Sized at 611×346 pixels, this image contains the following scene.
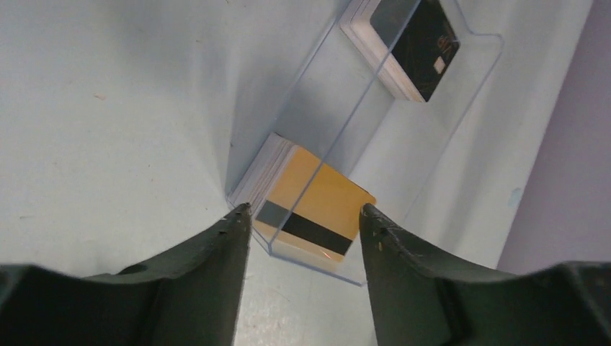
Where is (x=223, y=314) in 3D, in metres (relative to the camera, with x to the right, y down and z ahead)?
(-0.025, 0.041, 0.090)

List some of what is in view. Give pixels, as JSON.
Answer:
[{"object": "clear tray", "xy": [361, 94]}]

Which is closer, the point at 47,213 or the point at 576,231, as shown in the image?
the point at 47,213

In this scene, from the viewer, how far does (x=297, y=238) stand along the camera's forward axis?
0.635ft

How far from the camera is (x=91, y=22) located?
135 millimetres

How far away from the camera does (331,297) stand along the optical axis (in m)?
0.298

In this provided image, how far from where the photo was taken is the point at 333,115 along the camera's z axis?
0.228 meters

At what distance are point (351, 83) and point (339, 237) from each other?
0.112 metres

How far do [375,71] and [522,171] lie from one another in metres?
0.388

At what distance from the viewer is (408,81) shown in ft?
0.724

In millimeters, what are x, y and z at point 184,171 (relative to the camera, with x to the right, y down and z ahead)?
(-71, -1, 178)

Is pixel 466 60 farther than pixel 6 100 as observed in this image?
Yes

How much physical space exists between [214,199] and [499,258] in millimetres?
552

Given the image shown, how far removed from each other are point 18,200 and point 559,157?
66.6cm

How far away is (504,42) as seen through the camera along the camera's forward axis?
1.101 ft

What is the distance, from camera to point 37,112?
13.3 centimetres

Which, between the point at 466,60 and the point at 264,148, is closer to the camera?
the point at 264,148

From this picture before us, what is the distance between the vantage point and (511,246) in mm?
577
